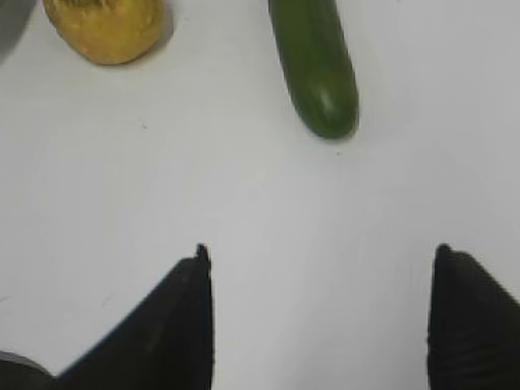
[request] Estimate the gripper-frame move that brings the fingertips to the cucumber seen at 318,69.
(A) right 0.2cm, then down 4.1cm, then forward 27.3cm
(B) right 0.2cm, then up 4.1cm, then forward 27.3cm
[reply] A
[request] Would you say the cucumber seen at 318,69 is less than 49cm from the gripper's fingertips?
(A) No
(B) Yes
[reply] B
